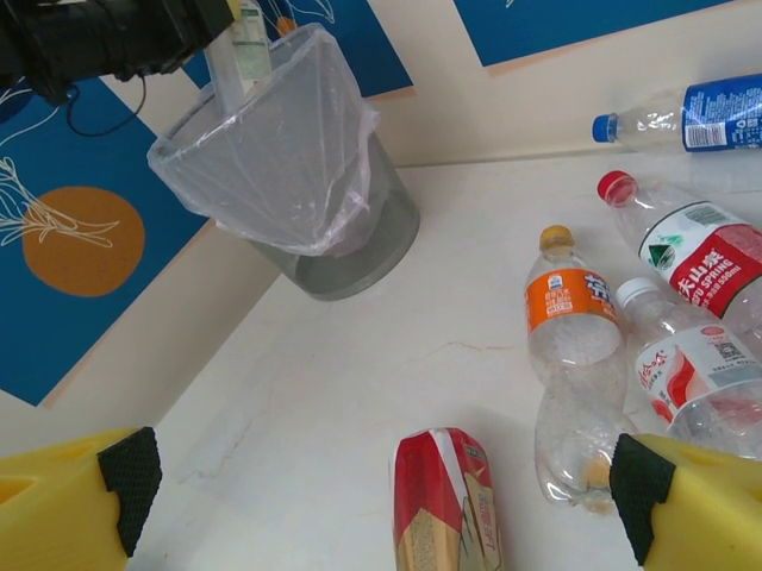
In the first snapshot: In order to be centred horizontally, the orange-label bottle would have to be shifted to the left.
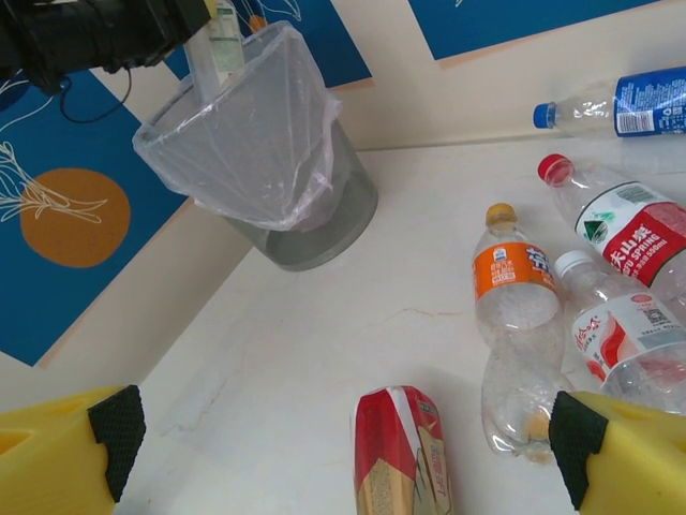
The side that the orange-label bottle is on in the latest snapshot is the right.
